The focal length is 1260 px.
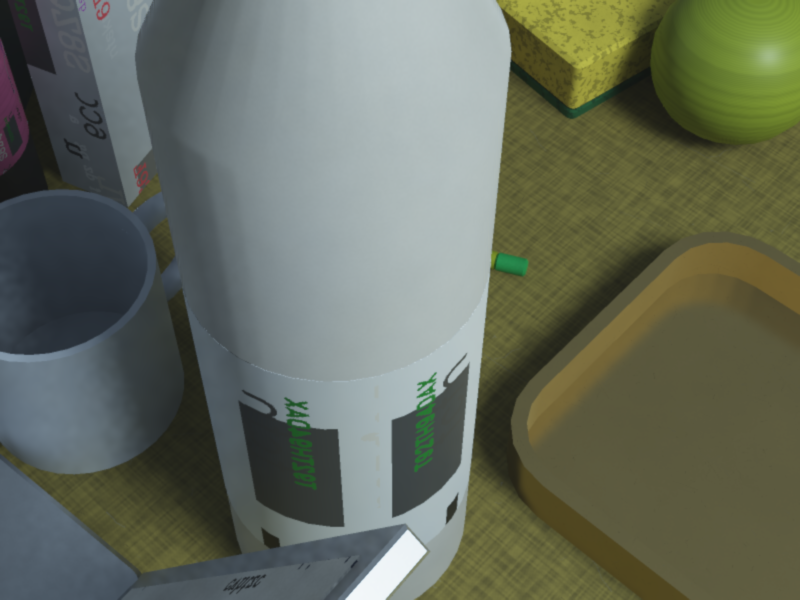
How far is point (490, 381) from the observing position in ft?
1.697

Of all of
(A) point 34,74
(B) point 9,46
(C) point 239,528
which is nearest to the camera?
(C) point 239,528

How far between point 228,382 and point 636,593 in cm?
19.2

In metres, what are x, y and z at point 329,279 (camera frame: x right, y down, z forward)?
(-0.017, -0.005, 0.297)

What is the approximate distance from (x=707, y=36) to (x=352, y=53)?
1.083 ft

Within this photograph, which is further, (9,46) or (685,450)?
(9,46)

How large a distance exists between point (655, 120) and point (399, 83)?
0.367 metres

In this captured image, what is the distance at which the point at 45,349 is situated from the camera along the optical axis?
521 millimetres

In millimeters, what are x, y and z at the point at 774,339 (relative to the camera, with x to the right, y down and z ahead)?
(156, 16, 527)

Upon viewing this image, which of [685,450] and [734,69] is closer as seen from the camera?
[685,450]

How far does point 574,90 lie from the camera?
593mm

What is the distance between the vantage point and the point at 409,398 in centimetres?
34.8

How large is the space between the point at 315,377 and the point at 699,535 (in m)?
0.207

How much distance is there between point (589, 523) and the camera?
45.3cm

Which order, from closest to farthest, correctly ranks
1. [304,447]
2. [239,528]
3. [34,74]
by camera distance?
[304,447] < [239,528] < [34,74]

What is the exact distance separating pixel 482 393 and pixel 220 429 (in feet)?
0.502

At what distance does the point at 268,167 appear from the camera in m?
0.270

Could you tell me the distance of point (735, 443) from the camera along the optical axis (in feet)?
1.630

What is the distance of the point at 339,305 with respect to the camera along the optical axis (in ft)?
1.002

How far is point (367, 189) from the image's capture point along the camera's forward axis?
0.274 metres

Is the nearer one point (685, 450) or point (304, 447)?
point (304, 447)

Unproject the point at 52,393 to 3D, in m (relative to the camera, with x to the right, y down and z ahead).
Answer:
(-0.123, 0.033, 0.445)

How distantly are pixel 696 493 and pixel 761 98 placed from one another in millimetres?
180
